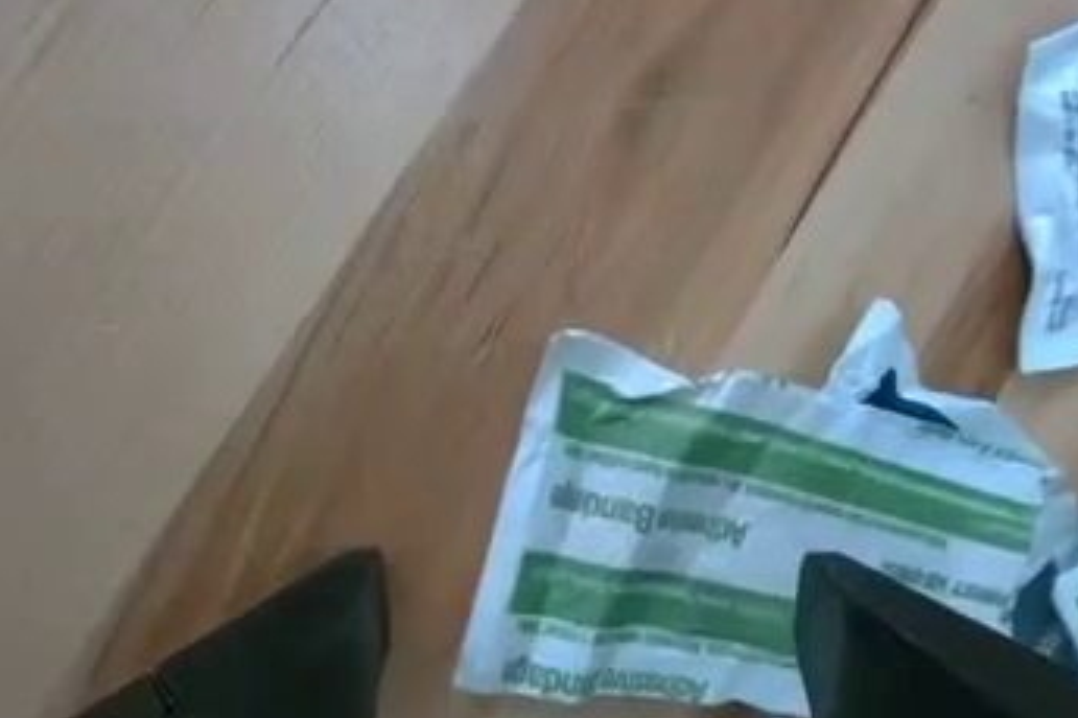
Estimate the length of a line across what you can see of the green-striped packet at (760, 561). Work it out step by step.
Physical size ≈ 3.5 cm
Edges: (731, 699), (799, 387)
Apparent size = √((799 − 731)² + (699 − 387)²) = 319 px
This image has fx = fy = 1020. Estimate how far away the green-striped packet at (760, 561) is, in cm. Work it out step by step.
Distance = focal length × physical size / apparent size = 1020 × 3.5 / 319 = 11.2 cm
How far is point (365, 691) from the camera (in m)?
0.10
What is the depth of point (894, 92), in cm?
11.3
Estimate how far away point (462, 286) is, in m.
0.10
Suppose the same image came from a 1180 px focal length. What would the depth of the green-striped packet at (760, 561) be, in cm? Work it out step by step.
Distance = focal length × physical size / apparent size = 1180 × 3.5 / 319 = 12.9 cm
